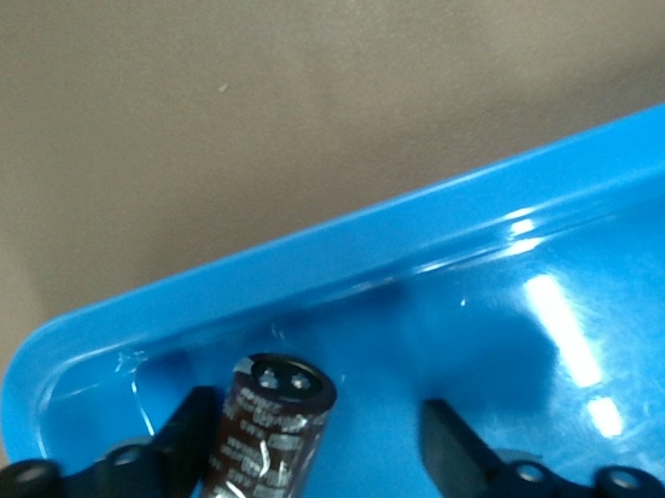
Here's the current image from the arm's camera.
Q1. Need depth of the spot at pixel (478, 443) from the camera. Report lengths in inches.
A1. It's 4.7 inches away.

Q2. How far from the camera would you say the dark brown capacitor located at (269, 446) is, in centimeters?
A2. About 12.2 centimeters.

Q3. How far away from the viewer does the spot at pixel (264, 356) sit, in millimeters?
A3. The camera is 140 millimeters from the spot at pixel (264, 356).

